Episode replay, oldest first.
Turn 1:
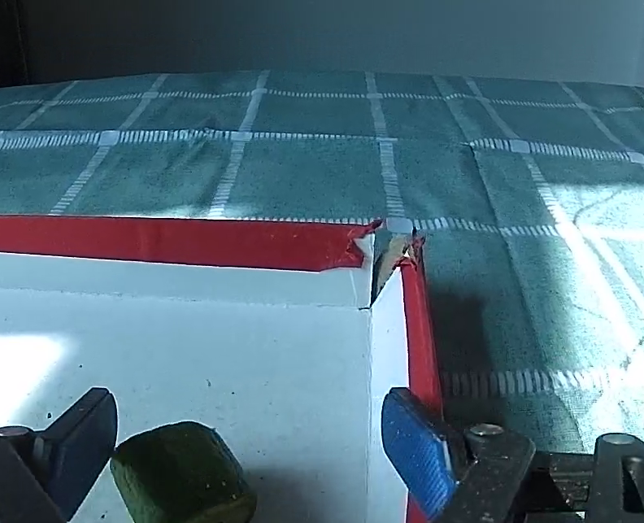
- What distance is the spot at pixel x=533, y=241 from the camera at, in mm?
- 282 mm.
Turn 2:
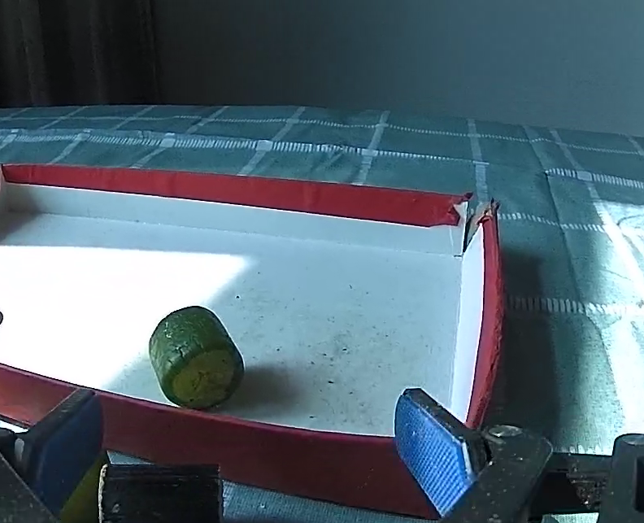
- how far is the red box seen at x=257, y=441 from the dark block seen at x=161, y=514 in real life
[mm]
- 38 mm.
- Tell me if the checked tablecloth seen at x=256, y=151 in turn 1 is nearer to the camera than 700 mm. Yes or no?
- Yes.
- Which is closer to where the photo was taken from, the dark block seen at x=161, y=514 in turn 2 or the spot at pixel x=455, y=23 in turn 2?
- The dark block seen at x=161, y=514 in turn 2.
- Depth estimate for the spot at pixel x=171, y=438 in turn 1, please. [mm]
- 132 mm.
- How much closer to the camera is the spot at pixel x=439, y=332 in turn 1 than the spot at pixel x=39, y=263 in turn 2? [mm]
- 91 mm.
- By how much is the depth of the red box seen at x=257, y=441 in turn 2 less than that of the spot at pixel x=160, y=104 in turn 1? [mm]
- 270 mm.
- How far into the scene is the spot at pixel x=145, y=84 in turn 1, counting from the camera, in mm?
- 488 mm.
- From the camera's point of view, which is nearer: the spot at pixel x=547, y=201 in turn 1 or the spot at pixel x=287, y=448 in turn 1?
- The spot at pixel x=287, y=448 in turn 1.
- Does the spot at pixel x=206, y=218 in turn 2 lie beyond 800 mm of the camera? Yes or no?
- No.
